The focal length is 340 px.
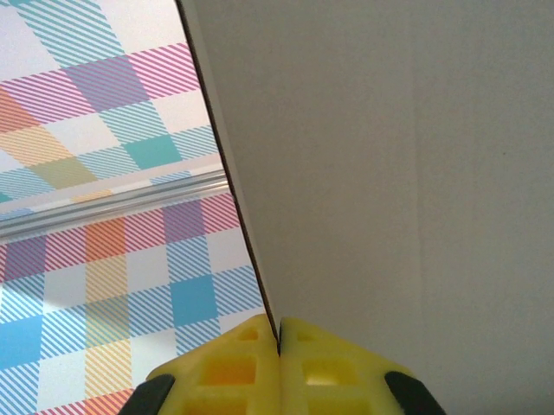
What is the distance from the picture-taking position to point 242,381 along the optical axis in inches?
2.83

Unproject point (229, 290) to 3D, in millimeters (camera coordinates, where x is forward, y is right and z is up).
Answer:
(675, -86, -163)

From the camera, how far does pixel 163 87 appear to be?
0.522 metres

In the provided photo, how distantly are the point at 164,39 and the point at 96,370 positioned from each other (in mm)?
588

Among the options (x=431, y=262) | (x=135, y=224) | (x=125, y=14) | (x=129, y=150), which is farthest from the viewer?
(x=135, y=224)

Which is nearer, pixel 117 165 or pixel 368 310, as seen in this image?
pixel 368 310

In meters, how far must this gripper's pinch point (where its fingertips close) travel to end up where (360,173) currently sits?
0.059

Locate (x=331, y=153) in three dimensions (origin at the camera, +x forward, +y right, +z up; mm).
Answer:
(111, 19, 18)

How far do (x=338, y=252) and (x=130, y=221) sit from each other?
71.6cm

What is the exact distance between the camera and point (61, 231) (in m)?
0.752

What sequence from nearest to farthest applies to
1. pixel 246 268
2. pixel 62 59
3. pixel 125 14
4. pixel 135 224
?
pixel 125 14
pixel 62 59
pixel 246 268
pixel 135 224

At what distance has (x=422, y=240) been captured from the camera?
0.410 ft

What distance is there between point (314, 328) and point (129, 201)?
0.744 meters

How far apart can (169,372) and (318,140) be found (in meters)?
0.077

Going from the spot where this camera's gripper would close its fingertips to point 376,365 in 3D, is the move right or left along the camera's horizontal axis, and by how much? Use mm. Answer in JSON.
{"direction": "right", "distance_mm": 19}

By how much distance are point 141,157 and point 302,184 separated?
61.3cm

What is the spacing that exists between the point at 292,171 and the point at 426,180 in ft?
0.158

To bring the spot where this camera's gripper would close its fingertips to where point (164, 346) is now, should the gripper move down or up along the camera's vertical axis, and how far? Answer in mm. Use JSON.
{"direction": "down", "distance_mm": 225}

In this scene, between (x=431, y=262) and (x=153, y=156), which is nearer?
(x=431, y=262)

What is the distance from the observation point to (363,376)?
0.062m

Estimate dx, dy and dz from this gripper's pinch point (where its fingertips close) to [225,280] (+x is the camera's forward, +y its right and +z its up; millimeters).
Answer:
(591, -97, -110)

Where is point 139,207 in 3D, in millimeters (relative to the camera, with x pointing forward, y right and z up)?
(760, -298, 2)

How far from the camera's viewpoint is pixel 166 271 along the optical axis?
0.700 m

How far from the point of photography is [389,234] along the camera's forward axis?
0.401 ft

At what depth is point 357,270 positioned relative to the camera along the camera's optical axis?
0.409 feet

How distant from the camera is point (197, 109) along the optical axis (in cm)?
57.9

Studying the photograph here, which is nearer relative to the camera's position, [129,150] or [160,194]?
[129,150]
